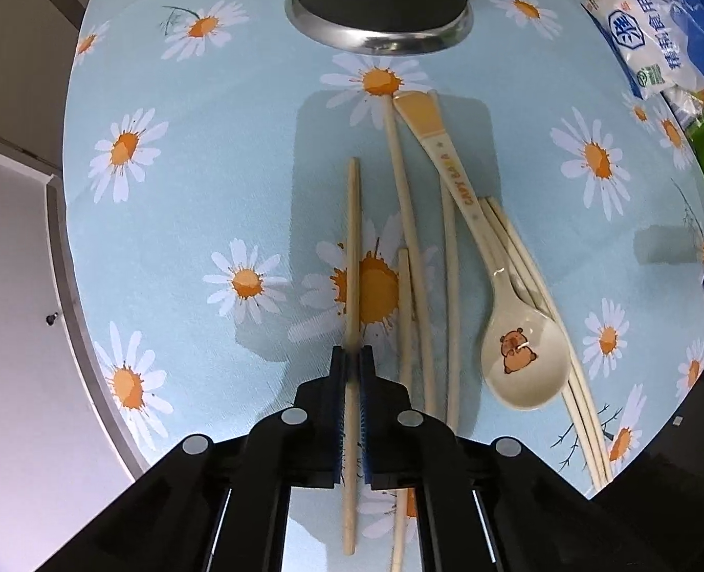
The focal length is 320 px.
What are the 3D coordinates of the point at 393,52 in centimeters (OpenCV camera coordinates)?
(2.2, -12.5, 13.5)

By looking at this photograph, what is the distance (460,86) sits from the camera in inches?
5.31

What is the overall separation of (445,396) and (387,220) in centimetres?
8.0

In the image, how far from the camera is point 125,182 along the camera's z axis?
0.134m

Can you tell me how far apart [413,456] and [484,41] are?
0.696 ft

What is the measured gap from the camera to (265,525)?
0.046 meters

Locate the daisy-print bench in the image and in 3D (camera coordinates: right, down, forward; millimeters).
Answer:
(189,201), at (-78, -40, 133)

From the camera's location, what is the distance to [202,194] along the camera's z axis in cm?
13.3

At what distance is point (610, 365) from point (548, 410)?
48mm

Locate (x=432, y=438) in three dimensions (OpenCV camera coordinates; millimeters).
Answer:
(20, 39, 72)

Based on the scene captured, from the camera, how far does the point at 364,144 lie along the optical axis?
0.134 meters

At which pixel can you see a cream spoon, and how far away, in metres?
(524, 351), 0.126 metres

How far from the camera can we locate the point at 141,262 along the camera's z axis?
0.132 meters

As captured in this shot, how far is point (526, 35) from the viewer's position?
0.137 meters

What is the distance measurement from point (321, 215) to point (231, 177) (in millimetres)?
48

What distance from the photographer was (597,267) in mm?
130
